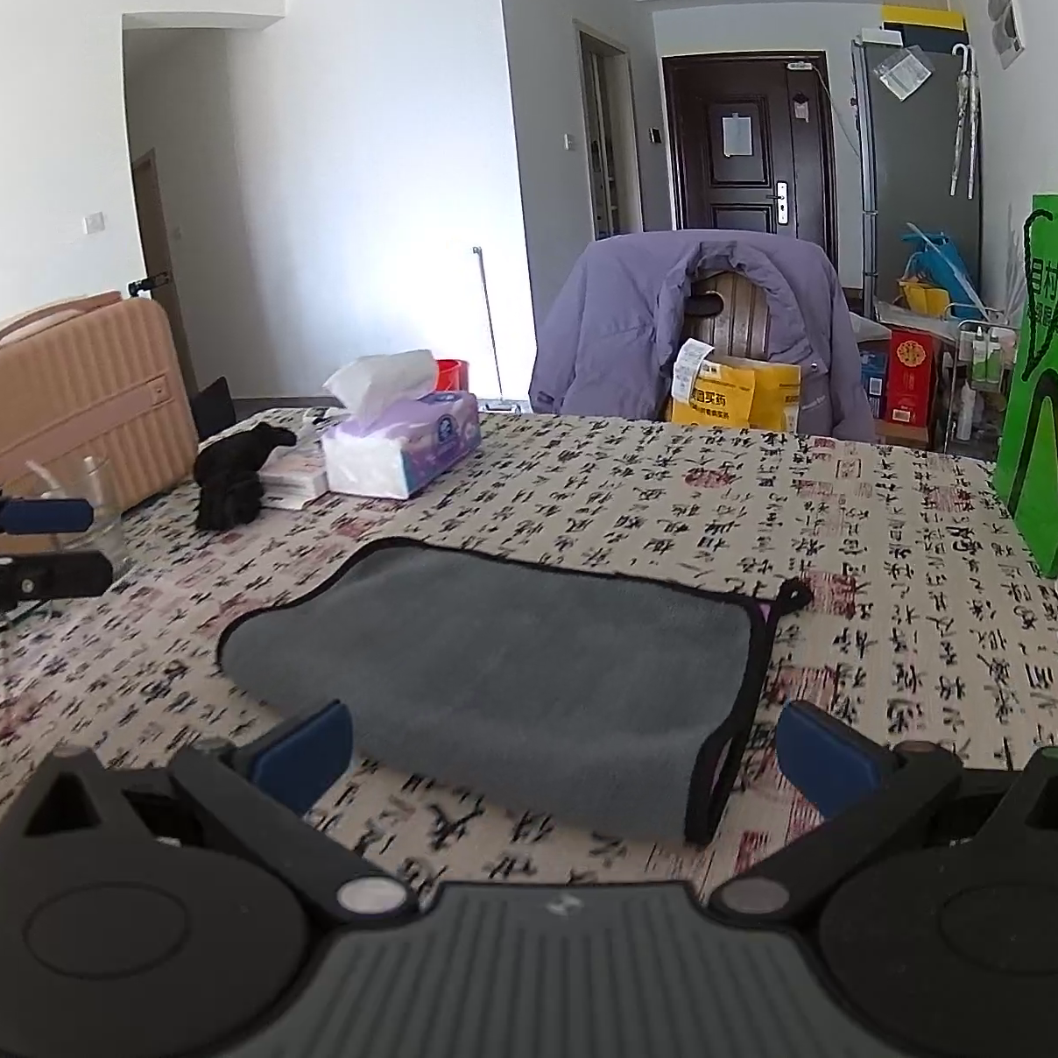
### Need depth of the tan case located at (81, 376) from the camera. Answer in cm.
Around 51.9 cm.

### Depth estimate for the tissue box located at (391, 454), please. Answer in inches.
About 21.4 in from the camera.

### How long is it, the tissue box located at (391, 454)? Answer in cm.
It measures roughly 15.7 cm.

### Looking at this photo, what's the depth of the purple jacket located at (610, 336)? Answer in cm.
About 104.0 cm.

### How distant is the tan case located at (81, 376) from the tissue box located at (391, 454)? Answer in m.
Around 0.369 m.

